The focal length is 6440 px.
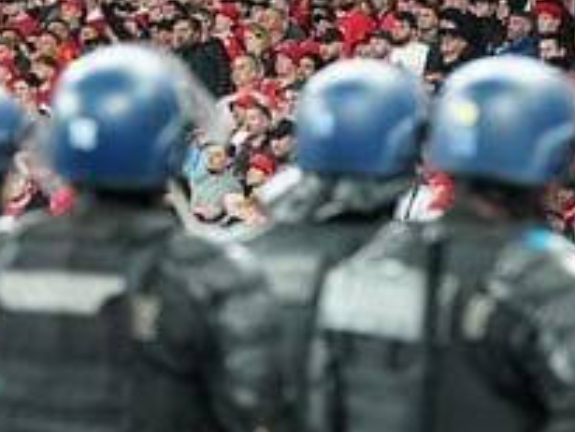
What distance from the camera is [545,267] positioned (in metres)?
13.7

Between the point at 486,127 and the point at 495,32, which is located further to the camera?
the point at 495,32

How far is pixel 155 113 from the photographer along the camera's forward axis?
47.1 ft

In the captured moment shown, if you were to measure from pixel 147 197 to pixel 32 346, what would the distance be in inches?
18.7

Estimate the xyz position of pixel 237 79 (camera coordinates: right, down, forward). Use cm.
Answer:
(-33, -89, 4188)

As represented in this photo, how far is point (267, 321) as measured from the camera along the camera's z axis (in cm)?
1402

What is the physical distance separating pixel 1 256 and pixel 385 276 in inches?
35.3

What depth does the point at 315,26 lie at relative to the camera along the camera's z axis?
1740 inches

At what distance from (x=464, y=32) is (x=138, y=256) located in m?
27.4

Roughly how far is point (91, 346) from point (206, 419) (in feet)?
1.07

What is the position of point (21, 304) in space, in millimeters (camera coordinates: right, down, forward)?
(-592, 196, 14288)

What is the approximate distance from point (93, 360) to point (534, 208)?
1.06m

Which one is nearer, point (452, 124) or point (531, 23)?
point (452, 124)

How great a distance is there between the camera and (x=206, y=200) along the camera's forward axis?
36468mm

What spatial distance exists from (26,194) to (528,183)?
2083 centimetres

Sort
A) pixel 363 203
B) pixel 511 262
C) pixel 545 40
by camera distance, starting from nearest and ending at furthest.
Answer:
pixel 511 262 → pixel 363 203 → pixel 545 40

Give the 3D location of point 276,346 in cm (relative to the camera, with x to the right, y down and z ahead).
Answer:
(-2, 29, 1408)

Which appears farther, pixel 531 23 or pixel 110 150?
pixel 531 23

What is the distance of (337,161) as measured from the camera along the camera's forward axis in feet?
53.0

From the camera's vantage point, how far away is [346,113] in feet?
52.1

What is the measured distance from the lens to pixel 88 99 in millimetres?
14375

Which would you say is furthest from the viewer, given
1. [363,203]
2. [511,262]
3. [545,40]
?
[545,40]

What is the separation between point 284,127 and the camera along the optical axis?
3788 centimetres
